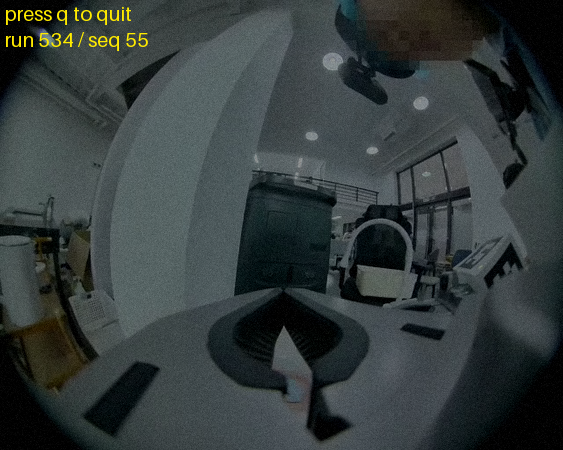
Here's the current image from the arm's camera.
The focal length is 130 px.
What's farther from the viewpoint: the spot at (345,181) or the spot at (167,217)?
Between the spot at (345,181) and the spot at (167,217), the greater distance from the camera belongs to the spot at (345,181).
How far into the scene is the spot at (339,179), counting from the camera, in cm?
The distance between the lens and the spot at (339,179) is 597.6 centimetres.
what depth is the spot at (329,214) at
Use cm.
The range from the camera to the spot at (329,214) is 74.8 centimetres.
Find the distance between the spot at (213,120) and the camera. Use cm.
The estimated depth of the spot at (213,120) from the camera is 15.0 centimetres.
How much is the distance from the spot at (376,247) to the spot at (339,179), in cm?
Measured point to point, the spot at (376,247) and the spot at (339,179) are 585.7 centimetres apart.
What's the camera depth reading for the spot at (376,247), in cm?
The spot at (376,247) has a depth from the camera of 103.8 centimetres.
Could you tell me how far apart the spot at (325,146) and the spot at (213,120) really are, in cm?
The direct distance between the spot at (325,146) and the spot at (213,120) works out to 651.6 centimetres.
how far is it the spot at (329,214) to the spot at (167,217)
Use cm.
Taking depth into account, the spot at (329,214) and the spot at (167,217) are 74.2 centimetres apart.
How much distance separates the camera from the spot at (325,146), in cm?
The spot at (325,146) lies at roughly 532.0 centimetres from the camera.
